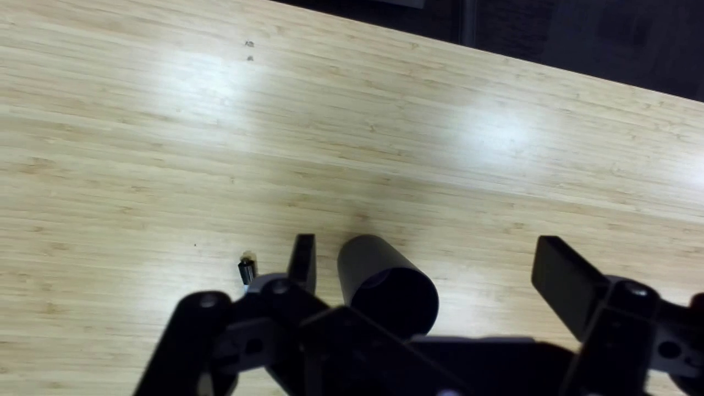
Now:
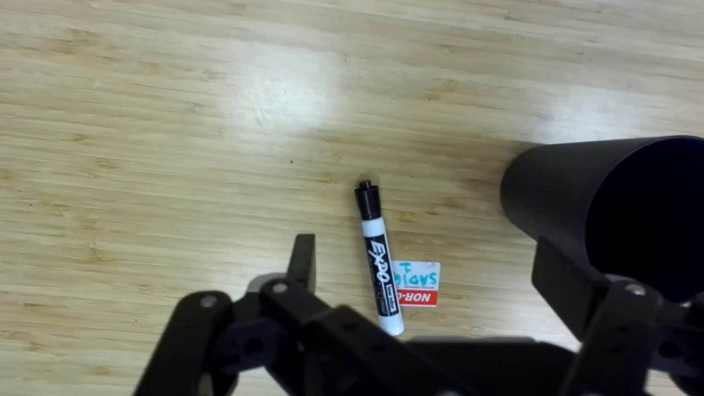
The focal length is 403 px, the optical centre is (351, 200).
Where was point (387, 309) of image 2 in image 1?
hidden
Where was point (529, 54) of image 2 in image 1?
[355, 179]
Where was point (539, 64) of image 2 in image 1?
[361, 185]
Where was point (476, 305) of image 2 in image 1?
hidden
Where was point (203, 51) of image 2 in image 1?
[131, 174]
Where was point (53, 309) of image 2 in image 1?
[17, 345]
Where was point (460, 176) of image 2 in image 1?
hidden
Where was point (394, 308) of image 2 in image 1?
hidden
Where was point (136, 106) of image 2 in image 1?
[82, 209]
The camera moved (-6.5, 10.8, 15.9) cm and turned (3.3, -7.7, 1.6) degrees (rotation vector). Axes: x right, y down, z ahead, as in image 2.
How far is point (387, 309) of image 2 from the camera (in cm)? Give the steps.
In image 1: hidden, so can't triangulate
Estimated depth ≈ 30.4 cm
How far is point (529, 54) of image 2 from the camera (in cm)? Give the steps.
In image 1: (355, 179)
Lens distortion: small
Corrected for the turn = (355, 179) rotated by (-3.3, 7.7, -1.6) degrees = (409, 201)
Parallax in y = 201 − 54 = 147 px
Pixels from centre = 201 − 200 = 1 px
Depth = (focal length × move down − pixels from centre × move ahead) / parallax = (403 × 10.8 − 1 × 15.9) / 147 = (4352.4 − 15.9) / 147 = 4336.5 / 147 = 29.5 cm
